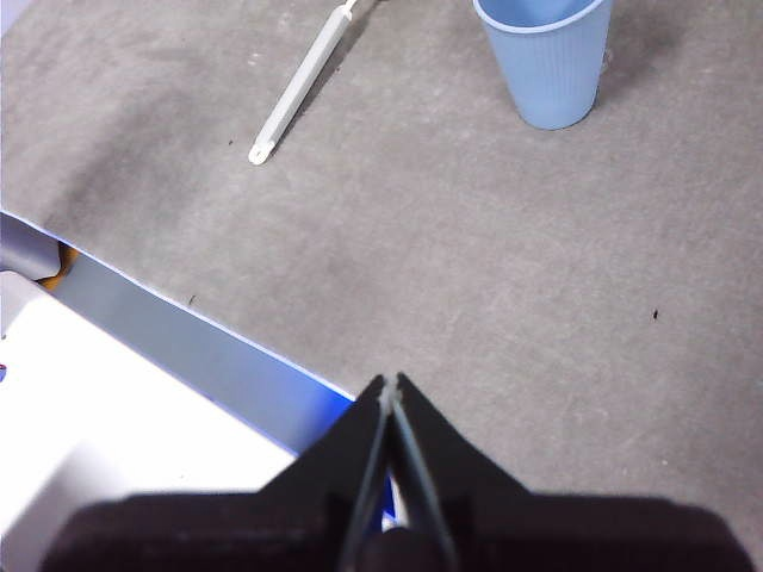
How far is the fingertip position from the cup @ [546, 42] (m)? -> Something like 0.257 m.
